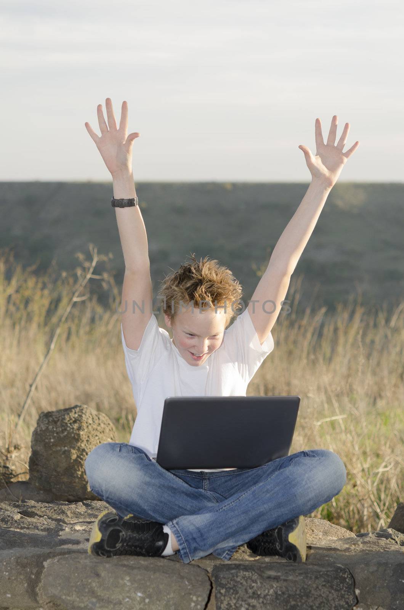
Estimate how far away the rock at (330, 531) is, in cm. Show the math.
Opposite edges: (307, 538), (355, 534)
Actual size ≈ 21.1 cm
Size in pixels = √((355 − 307)² + (538 − 534)²) = 48 px
Focal length ≈ 680 px
Distance = focal length × actual size / size in pixels = 680 × 21.1 / 48 = 298.9 cm
